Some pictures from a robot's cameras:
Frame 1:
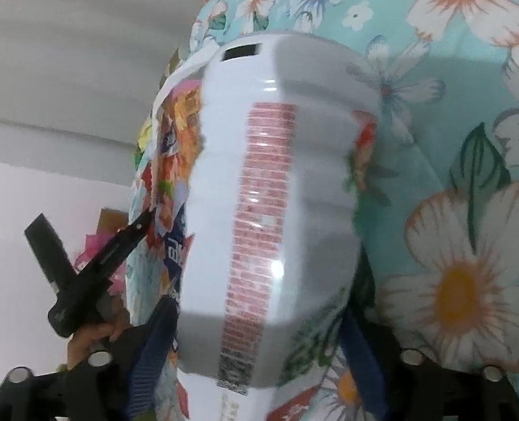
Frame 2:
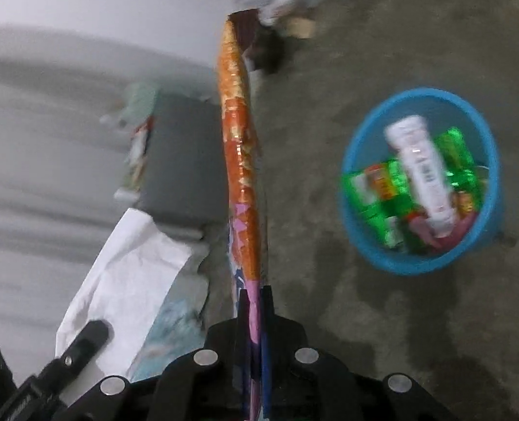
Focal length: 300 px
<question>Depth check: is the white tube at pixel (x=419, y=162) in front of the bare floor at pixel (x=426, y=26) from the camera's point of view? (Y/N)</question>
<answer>Y</answer>
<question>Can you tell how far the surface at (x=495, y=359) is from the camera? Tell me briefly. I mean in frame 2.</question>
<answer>Roughly 32.3 centimetres from the viewpoint.</answer>
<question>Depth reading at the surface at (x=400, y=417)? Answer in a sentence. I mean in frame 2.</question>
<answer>The camera is 5.1 centimetres from the surface at (x=400, y=417).</answer>
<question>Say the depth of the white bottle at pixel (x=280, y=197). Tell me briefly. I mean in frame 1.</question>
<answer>Roughly 7.8 centimetres from the viewpoint.</answer>
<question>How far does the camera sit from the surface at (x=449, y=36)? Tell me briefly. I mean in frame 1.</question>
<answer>Depth: 7.4 centimetres.</answer>
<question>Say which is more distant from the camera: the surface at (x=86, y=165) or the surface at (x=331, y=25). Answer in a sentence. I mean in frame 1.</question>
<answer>The surface at (x=86, y=165) lies farther out.</answer>
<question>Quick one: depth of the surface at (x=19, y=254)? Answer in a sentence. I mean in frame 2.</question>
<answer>The depth is 97.7 centimetres.</answer>
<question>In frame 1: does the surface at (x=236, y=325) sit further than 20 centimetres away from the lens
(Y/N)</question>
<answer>N</answer>
